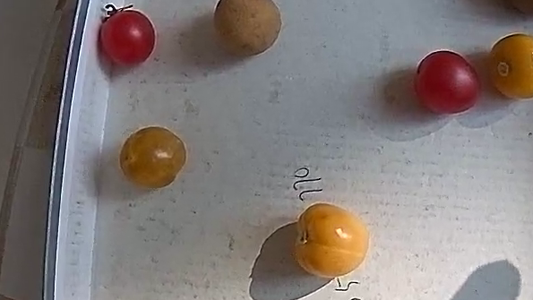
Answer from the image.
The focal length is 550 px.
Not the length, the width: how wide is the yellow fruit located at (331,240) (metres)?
0.024 m
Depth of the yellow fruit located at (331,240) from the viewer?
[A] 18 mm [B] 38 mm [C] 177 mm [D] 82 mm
[C] 177 mm
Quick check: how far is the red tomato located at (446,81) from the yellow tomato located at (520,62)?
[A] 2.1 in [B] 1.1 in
[B] 1.1 in
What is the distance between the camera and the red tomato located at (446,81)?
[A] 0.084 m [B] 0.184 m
[B] 0.184 m
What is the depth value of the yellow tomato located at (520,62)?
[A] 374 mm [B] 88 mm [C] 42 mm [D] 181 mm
[D] 181 mm
